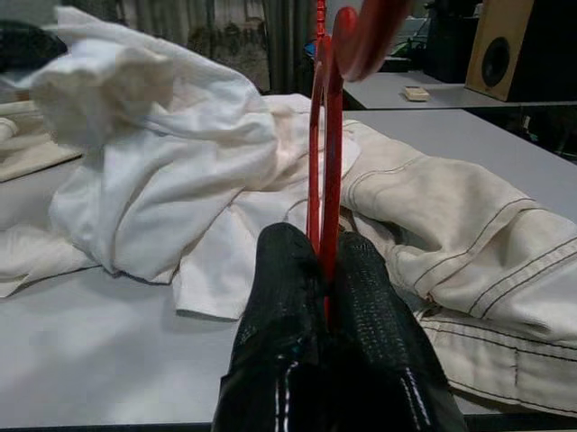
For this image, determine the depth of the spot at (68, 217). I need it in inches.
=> 12.0 in
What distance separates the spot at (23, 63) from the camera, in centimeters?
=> 24.8 cm
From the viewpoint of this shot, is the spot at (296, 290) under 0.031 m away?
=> Nope
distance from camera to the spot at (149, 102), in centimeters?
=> 28.3 cm
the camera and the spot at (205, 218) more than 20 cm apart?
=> Yep
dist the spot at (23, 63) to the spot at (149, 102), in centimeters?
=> 8.0 cm
